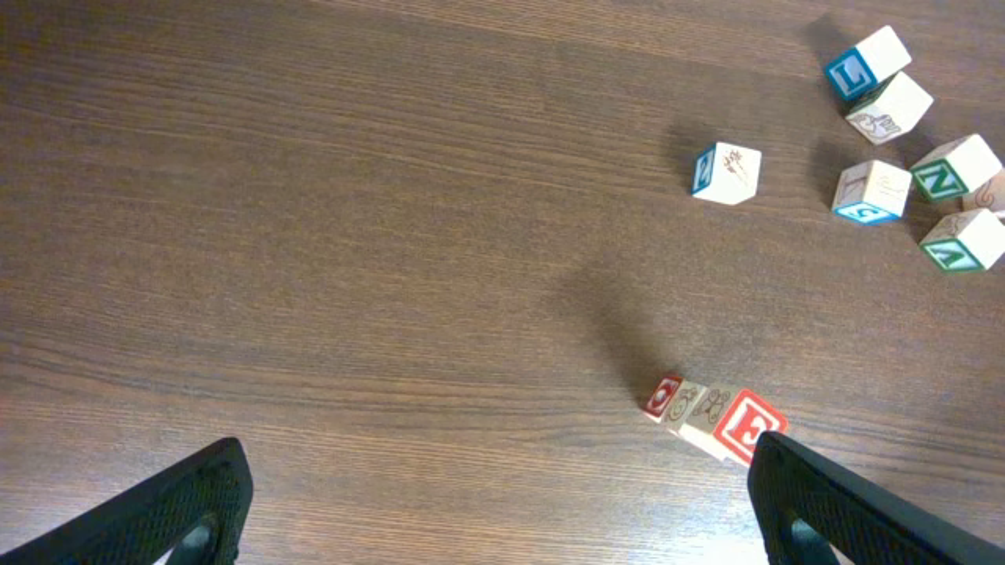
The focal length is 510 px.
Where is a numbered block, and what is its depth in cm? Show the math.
Pixel: (877, 57)
Edges: (854, 45), (879, 82)
Size in the image = √((879 − 854)² + (82 − 45)²) = 45 px
Real size ≈ 3.0 cm
Depth = focal length × real size ÷ size in the image = 510 × 3.0 ÷ 45 = 34.0 cm
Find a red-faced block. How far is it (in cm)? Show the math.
Pixel: (657, 405)
Edges: (650, 418), (677, 375)
Size in the image = √((677 − 650)² + (418 − 375)²) = 51 px
Real size ≈ 3.1 cm
Depth = focal length × real size ÷ size in the image = 510 × 3.1 ÷ 51 = 31.0 cm
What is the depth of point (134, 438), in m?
0.310
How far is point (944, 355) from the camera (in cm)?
35.8
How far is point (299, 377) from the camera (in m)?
0.321
